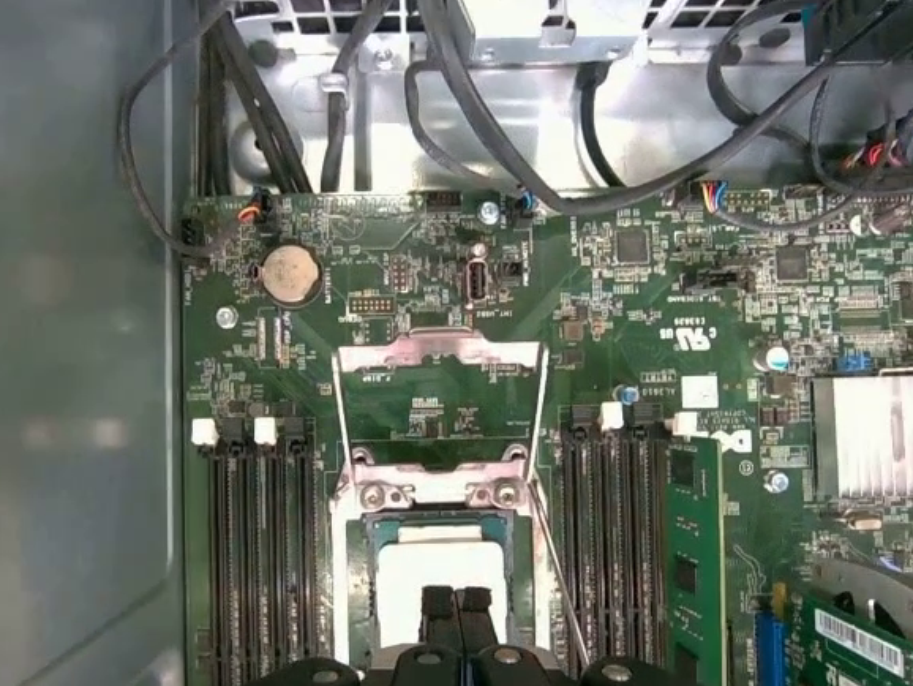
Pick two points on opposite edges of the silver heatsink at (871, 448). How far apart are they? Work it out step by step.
True span ≈ 4.2 cm
Opposite edges: (871, 376), (871, 497)
Span in pixels = 497 - 376 = 121 px
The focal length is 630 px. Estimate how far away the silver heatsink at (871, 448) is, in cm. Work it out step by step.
Depth = focal length * true span / span in pixels = 630 * 4.2 / 121 = 21.9 cm
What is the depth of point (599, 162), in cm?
23.0
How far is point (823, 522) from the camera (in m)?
0.222
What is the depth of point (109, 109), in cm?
17.9
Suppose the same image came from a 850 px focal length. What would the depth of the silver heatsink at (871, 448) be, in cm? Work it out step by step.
Depth = focal length * true span / span in pixels = 850 * 4.2 / 121 = 29.5 cm
